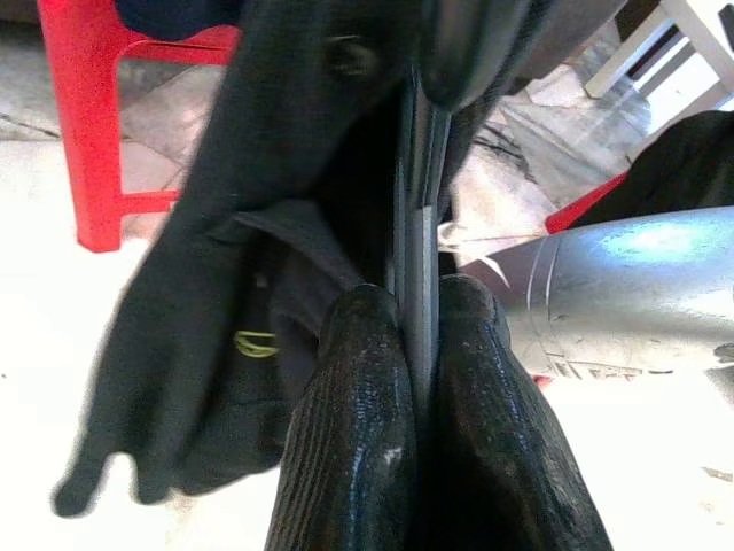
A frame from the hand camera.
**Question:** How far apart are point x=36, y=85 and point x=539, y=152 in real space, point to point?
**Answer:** about 1098 mm

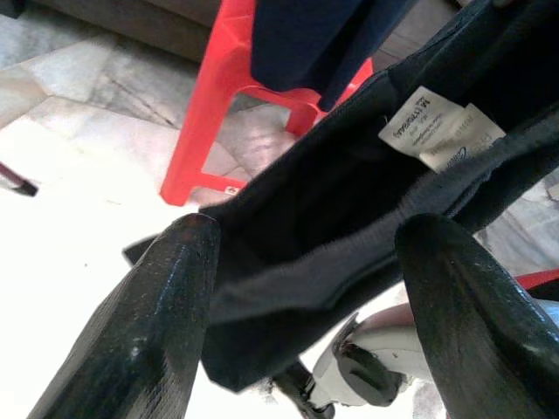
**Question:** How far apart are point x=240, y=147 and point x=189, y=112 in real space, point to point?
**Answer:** about 324 mm

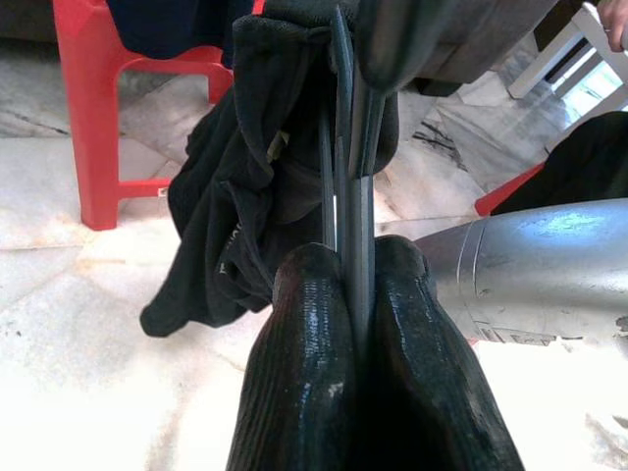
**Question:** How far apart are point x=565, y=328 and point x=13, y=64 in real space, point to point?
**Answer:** about 1098 mm

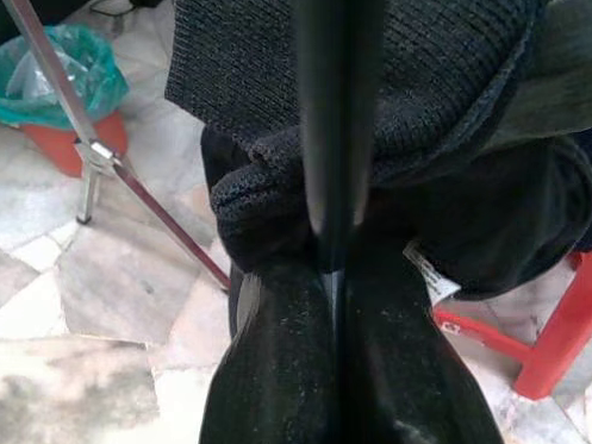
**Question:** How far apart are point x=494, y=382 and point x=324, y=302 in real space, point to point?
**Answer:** about 882 mm

